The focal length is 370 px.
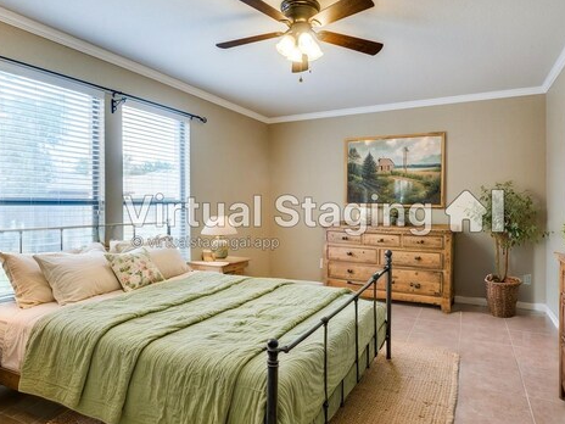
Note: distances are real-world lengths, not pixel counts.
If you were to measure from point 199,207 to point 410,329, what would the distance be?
2840mm

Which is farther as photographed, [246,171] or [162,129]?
[246,171]

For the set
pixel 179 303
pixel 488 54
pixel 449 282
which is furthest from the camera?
pixel 449 282

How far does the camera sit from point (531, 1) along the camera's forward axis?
7.88 feet

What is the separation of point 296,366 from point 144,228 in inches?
111

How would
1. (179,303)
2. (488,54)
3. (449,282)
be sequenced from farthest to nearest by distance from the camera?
(449,282)
(488,54)
(179,303)

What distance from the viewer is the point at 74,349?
83.7 inches

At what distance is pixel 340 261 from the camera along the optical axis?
16.0 feet

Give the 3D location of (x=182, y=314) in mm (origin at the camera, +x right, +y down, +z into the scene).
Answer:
(-612, 639, 2347)

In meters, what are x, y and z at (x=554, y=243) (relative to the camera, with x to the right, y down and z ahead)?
(2.93, 0.33, 3.71)

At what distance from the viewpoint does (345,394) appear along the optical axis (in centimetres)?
222

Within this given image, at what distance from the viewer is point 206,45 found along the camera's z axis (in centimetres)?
336

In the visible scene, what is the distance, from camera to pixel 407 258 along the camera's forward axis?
4407 mm

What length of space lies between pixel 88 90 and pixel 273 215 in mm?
3205

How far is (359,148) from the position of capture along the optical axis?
5.27 metres

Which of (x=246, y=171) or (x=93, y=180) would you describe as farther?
(x=246, y=171)

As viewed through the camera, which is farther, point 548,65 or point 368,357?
point 548,65

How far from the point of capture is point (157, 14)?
2.85m

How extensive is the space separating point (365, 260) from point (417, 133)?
185 centimetres

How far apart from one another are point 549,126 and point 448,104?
120 centimetres

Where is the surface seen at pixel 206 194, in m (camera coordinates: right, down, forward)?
(-0.94, -0.22, 4.78)

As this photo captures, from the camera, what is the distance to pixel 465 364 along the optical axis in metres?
2.88

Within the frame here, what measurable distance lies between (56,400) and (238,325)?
105cm
